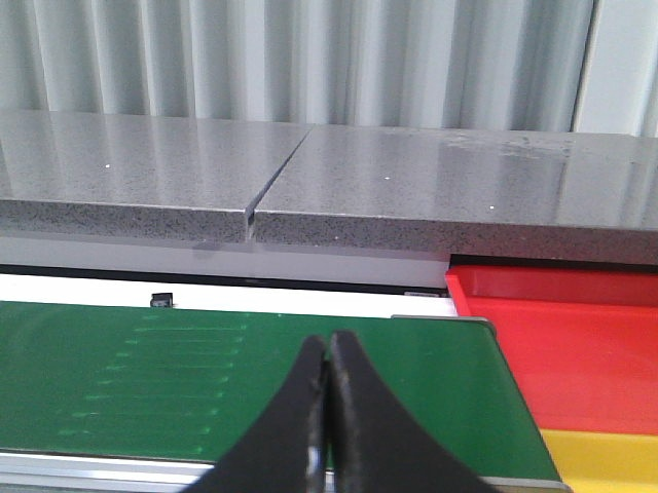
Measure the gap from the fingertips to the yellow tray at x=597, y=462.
0.302 m
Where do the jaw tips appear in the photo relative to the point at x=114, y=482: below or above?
above
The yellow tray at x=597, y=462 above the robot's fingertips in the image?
no
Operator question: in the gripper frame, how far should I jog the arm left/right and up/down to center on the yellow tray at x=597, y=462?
right 0.173 m / down 0.186 m
